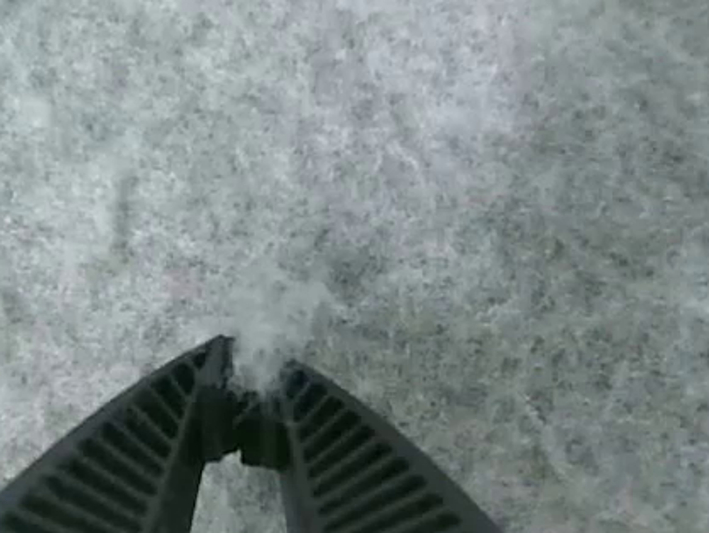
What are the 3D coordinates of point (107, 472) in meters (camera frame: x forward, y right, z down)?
(0.095, -0.031, 0.026)

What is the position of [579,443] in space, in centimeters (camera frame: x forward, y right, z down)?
(13.4, 3.8, 3.0)

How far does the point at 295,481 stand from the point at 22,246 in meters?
0.066

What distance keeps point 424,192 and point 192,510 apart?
0.066 m

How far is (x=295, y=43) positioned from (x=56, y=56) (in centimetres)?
4.3

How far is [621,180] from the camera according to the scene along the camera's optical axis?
0.461 feet

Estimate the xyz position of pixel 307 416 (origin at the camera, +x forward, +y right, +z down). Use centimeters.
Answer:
(11.3, -0.7, 2.2)

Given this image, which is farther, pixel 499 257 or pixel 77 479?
pixel 499 257

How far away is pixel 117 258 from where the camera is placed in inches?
5.19

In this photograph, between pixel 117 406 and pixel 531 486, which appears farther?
pixel 531 486

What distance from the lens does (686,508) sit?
0.441 feet

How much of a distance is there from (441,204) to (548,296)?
0.024 meters

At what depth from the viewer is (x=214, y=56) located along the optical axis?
0.449 ft

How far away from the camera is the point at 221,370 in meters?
0.118

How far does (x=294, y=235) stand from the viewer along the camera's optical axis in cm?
13.5

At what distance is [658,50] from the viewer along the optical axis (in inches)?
5.67

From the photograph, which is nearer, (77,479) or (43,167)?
(77,479)

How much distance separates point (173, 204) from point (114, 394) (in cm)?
3.4

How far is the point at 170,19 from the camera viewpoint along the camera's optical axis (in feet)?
0.449

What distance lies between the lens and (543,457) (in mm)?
133
